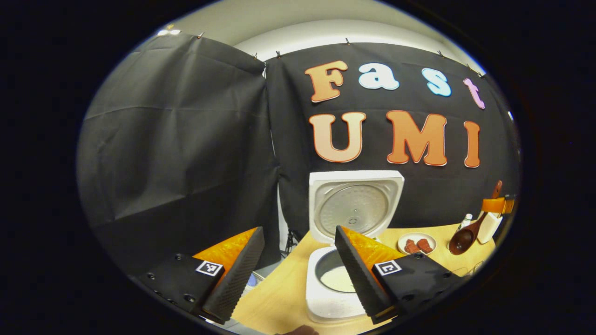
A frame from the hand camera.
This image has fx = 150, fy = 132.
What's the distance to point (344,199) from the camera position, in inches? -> It's roughly 13.4 in from the lens.
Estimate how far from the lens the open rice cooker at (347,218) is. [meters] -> That's 0.365 m.
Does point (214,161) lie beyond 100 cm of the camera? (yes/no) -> No
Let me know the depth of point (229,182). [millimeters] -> It's roughly 685 mm from the lens.
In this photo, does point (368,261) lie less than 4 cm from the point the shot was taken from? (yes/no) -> No
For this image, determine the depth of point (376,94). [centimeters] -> Around 63.6 cm.
